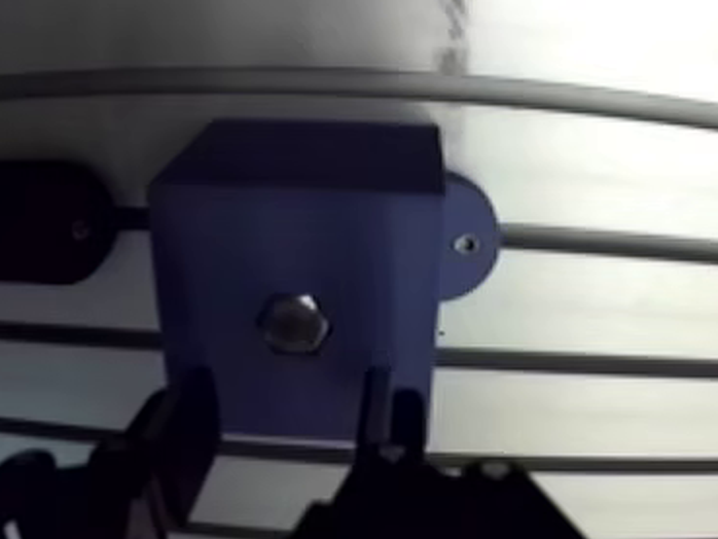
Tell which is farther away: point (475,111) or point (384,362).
Point (475,111).
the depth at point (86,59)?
23.6 cm.
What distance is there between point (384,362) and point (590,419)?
12.7 cm.
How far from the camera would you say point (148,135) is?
24.7 cm.
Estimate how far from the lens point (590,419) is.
28.3 cm.
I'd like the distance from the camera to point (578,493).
29.9 cm.
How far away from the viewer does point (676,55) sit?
22.1 cm.
